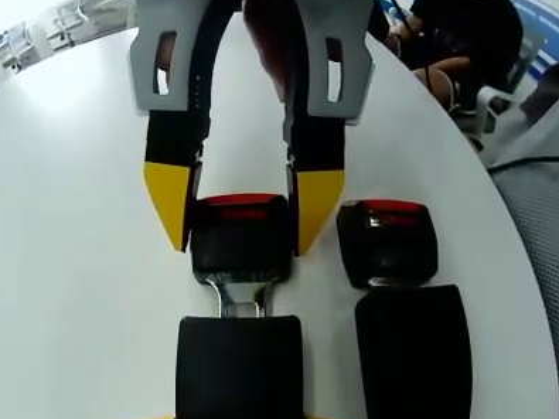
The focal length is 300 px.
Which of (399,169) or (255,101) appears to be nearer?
(399,169)

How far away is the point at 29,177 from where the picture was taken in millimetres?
202

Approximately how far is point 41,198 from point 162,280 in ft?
0.46

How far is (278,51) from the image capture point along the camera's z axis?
0.14m

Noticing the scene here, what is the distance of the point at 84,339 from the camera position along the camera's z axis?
0.12 m

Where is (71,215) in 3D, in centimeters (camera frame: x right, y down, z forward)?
(-14.3, -0.3, 17.4)

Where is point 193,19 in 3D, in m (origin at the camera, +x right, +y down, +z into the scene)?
(-0.031, -0.082, 0.104)

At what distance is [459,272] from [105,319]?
21.1 centimetres

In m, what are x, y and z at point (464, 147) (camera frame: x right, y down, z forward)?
(0.183, -0.070, 0.254)

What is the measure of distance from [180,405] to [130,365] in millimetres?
52

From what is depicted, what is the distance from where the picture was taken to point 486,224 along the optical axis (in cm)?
19.4

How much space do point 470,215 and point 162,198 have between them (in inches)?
8.25

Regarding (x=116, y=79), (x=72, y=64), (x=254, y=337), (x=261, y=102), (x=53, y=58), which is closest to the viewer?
(x=254, y=337)

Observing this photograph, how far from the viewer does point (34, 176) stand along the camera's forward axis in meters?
0.20

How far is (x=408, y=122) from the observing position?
0.26 metres

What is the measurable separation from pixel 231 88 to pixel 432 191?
0.661 ft

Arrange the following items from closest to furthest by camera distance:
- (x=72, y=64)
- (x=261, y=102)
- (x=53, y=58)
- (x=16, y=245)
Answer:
(x=16, y=245)
(x=261, y=102)
(x=72, y=64)
(x=53, y=58)

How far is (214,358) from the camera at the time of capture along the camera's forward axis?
9.3 centimetres

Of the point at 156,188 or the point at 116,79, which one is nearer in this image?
the point at 156,188

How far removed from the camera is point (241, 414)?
3.21 inches

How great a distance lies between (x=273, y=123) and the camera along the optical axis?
24.0cm

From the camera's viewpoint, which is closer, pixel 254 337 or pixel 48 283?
pixel 254 337

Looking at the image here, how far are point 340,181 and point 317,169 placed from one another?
0.01 m
